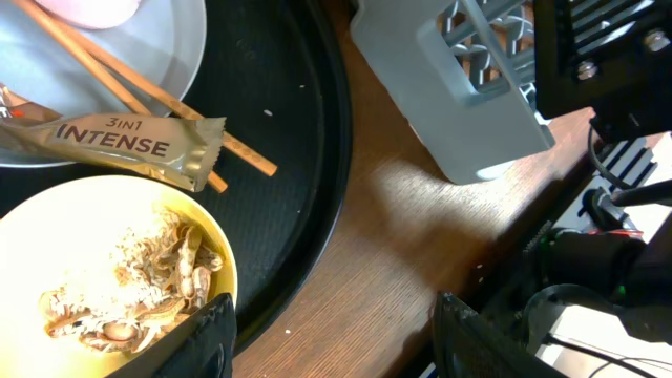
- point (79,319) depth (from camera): 19.2 centimeters
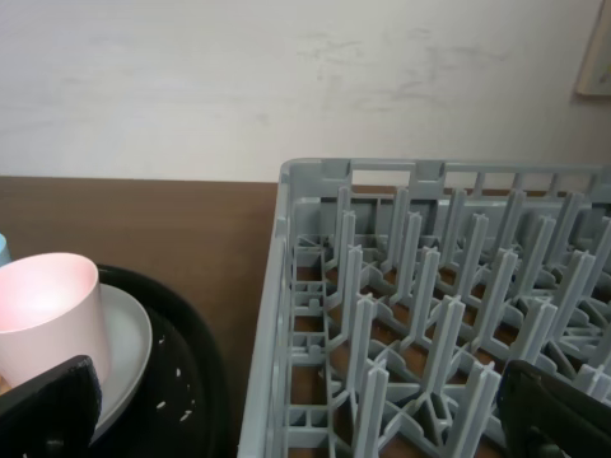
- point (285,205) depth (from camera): 32.9 centimeters
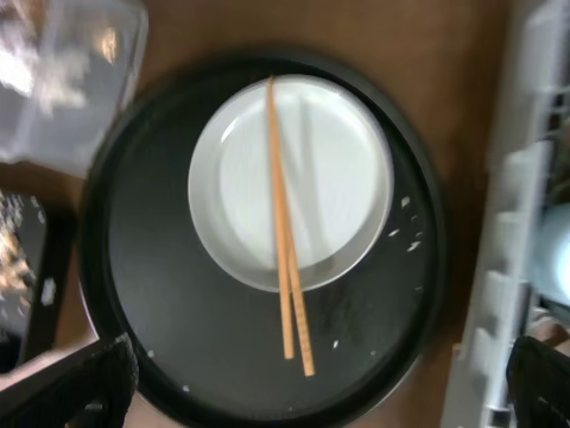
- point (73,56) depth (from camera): 42.8 centimeters
